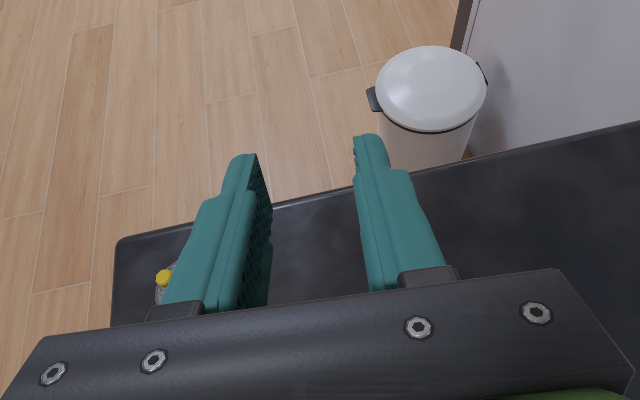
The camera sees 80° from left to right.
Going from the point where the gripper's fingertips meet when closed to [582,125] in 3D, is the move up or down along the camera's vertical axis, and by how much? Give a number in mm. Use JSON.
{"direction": "up", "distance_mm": 117}

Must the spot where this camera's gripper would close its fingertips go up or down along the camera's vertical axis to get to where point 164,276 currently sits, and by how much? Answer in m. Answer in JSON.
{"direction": "down", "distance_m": 0.054}

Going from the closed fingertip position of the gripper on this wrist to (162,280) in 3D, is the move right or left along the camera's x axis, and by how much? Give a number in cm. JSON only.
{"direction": "left", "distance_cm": 8.7}

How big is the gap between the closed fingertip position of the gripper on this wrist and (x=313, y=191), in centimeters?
106.8

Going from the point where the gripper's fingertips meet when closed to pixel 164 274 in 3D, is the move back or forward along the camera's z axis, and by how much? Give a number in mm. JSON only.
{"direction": "forward", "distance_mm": 71}

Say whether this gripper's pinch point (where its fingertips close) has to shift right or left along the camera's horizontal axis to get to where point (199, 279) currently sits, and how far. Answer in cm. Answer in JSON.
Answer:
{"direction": "left", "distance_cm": 2.5}

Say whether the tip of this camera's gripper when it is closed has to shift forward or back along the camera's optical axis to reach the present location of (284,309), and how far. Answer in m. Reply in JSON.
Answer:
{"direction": "back", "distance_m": 0.086}

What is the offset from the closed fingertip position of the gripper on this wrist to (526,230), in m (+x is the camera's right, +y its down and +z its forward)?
(0.149, 0.031, 0.118)

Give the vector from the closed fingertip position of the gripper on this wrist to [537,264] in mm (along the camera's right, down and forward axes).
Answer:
(151, 54, 107)

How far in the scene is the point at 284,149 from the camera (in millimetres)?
1306

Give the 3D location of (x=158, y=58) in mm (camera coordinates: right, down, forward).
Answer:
(-668, -585, 1588)

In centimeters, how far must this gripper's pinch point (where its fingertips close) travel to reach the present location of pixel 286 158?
114.8

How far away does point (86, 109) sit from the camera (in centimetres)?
152.0

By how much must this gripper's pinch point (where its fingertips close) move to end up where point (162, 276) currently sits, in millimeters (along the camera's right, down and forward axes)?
(-88, 54, 70)

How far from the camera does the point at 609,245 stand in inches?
10.18

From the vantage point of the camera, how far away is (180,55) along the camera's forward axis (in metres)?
1.577

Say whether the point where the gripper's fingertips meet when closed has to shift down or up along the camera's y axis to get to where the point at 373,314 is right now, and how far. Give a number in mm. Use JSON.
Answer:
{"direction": "down", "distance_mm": 29}
